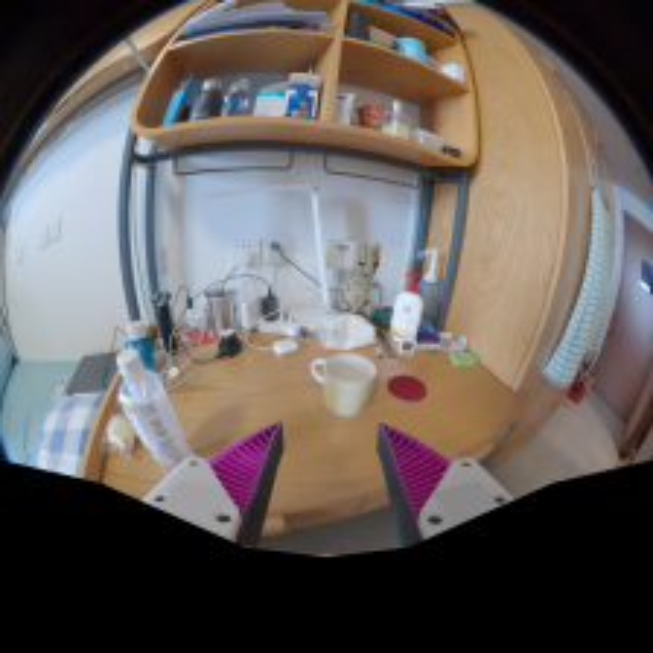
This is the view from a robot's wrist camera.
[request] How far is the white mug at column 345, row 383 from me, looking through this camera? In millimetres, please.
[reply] 398 mm
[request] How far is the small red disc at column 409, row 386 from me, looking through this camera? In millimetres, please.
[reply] 526 mm
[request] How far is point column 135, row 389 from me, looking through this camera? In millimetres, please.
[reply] 197 mm
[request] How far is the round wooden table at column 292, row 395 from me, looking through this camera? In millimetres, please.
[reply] 483 mm
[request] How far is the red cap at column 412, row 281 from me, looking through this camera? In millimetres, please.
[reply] 623 mm
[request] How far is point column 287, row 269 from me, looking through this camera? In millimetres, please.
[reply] 739 mm
